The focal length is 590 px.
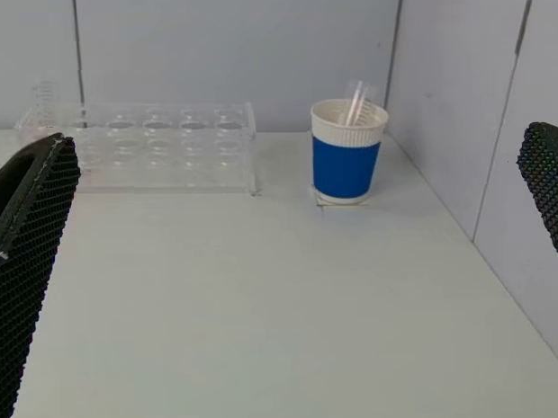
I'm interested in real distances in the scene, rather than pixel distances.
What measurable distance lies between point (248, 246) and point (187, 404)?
0.595 feet

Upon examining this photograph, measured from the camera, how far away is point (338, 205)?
60.3 cm

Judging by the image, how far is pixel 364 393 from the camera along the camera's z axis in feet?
1.283

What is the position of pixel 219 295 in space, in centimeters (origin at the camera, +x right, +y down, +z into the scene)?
(-4.8, 6.8, 46.6)

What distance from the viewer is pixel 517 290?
0.484 meters

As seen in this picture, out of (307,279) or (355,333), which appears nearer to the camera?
(355,333)

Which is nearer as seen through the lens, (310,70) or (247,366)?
(247,366)

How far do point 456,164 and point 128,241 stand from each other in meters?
0.325

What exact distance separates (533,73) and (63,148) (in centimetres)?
41.5

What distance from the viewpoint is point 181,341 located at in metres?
0.419

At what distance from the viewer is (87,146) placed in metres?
0.675

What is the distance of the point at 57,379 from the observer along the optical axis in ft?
1.248

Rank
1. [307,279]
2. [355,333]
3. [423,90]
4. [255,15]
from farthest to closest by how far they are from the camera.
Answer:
[255,15] → [423,90] → [307,279] → [355,333]

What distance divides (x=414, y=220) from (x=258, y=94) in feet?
0.927

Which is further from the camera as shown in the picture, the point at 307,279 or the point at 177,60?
the point at 177,60

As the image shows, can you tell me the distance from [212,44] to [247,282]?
35.7 cm

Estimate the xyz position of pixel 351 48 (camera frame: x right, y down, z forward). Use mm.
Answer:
(92, -206, 740)

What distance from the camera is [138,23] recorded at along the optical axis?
691mm

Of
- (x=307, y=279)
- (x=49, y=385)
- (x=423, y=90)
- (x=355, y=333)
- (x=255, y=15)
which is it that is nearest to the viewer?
(x=49, y=385)

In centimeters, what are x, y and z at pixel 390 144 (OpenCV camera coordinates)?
(14.1, -8.4, 75.3)

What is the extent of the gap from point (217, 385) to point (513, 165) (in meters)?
0.288

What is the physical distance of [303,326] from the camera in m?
0.442

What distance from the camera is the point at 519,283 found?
47.7 cm
